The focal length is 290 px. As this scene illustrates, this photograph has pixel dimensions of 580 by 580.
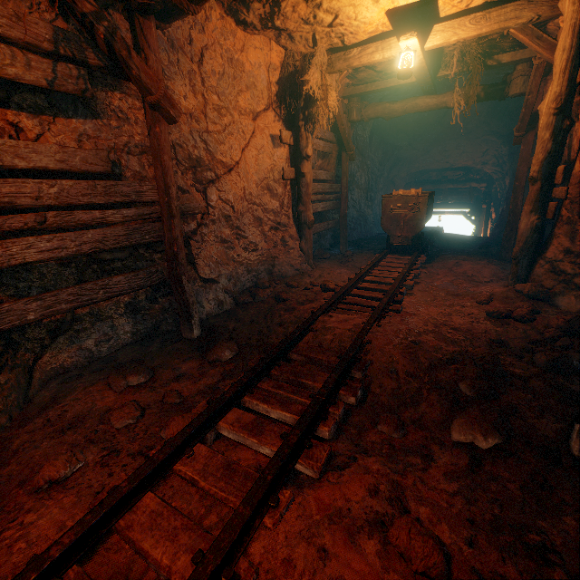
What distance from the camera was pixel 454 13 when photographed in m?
4.72

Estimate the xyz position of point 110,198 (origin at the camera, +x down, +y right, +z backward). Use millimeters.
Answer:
(-996, -1968, -3172)

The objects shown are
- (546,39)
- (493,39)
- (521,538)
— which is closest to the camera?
(521,538)

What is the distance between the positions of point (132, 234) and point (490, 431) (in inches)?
156

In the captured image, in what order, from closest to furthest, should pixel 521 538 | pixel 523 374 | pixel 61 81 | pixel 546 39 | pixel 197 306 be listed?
pixel 521 538
pixel 61 81
pixel 523 374
pixel 197 306
pixel 546 39

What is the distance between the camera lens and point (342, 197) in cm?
873

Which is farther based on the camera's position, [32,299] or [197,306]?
[197,306]

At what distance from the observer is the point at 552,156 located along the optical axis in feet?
14.0

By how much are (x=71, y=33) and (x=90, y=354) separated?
334cm

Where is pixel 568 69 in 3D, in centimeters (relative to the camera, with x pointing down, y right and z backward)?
(-298, 376, -392)

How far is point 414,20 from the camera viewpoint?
4863 millimetres

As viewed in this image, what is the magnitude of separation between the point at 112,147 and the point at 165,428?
310 centimetres

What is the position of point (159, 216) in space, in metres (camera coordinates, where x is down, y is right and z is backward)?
(-0.95, -1.67, -3.73)

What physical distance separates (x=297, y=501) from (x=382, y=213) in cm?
649

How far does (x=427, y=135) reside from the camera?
1195cm

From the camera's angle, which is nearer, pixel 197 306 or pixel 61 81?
pixel 61 81

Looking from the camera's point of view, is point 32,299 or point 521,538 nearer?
point 521,538

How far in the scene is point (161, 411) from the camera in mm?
2713

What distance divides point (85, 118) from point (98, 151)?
1.69ft

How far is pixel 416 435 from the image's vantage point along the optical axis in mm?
2375

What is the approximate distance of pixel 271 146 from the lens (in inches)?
235

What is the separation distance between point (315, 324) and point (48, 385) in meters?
3.02

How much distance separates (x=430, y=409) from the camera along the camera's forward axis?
2.59 m
